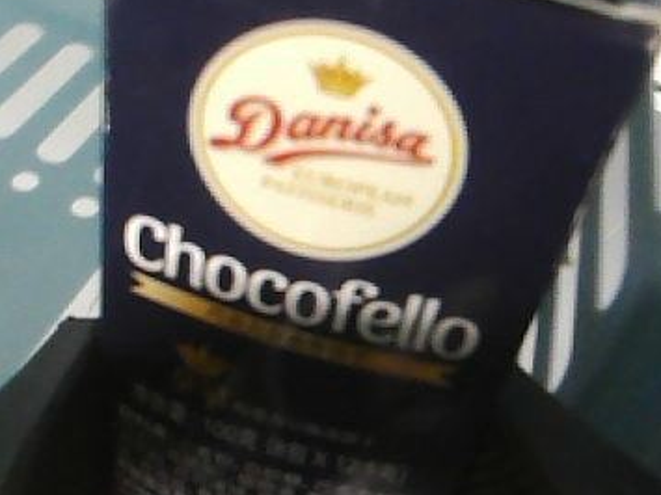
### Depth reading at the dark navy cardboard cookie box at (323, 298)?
8.4cm.

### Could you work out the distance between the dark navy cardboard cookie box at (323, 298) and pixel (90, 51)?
22.1cm.

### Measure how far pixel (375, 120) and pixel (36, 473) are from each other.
4.4cm.

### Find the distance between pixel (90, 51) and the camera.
28.2cm.

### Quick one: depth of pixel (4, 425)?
8.8cm.

